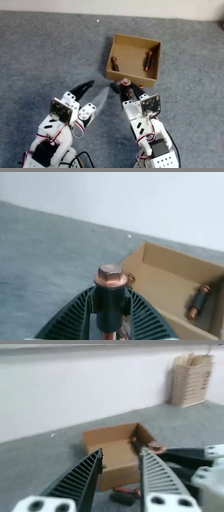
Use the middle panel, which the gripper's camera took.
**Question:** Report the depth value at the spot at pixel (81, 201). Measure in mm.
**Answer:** ~521 millimeters

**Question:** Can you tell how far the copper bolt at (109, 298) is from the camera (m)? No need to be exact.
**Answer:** ~0.10 meters

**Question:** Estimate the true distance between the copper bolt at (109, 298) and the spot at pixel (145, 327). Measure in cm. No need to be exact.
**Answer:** ~3 centimeters

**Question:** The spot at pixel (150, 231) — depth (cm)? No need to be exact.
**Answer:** ~47 centimeters

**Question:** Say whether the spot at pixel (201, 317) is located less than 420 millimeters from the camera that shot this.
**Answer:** yes

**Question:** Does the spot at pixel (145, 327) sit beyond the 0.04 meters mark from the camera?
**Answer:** yes

